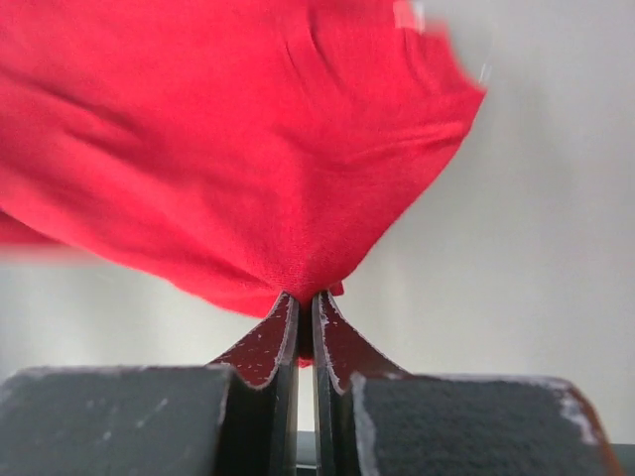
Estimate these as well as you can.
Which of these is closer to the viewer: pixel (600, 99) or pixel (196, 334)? pixel (600, 99)
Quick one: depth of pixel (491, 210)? around 9.9 inches
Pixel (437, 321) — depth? around 10.5 inches
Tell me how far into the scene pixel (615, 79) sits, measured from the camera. around 8.8 inches
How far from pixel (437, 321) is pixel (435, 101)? around 5.8 inches
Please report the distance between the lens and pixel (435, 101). around 9.7 inches
